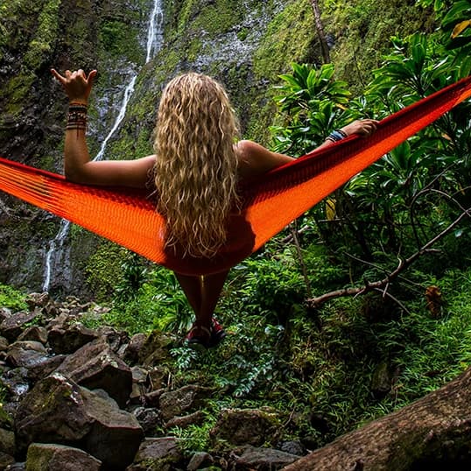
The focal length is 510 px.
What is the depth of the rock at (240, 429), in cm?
200.4
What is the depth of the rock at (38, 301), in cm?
613.1
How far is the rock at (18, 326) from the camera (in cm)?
426.6
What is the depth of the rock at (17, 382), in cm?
300.8
